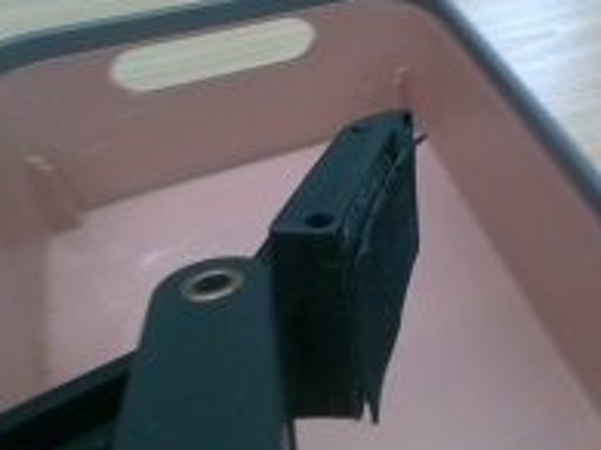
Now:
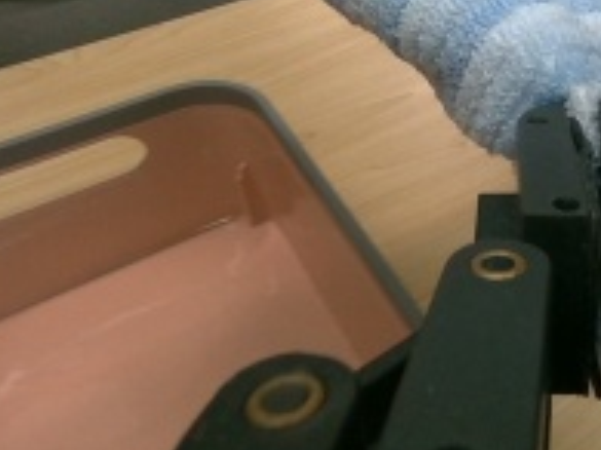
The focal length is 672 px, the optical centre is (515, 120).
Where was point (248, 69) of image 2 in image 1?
out of view
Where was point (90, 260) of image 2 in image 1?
[244, 144]
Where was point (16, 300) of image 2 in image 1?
[172, 173]
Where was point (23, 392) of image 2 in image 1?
[177, 261]
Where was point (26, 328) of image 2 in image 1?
[179, 201]
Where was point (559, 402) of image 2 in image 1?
out of view
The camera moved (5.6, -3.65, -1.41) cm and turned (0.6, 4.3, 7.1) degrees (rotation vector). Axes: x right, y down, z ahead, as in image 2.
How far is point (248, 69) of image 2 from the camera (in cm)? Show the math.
Same point in image 1: out of view, so can't triangulate
Estimated depth ≈ 47.4 cm
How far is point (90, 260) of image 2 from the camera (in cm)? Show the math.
Same point in image 1: (244, 144)
Lens distortion: small
With the camera's turn undone = (244, 144) rotated by (-0.6, -4.3, -7.1) degrees = (189, 190)
Shift in x = 189 - 90 = 99 px
Pixels from centre = 189 - 515 = -326 px
Depth = (focal length · move right - pixels from centre · move ahead) / shift = (672 · 5.6 - (-326) · (-1.41)) / 99 = (3763.2 - 459.66) / 99 = 3303.54 / 99 = 33.4 cm
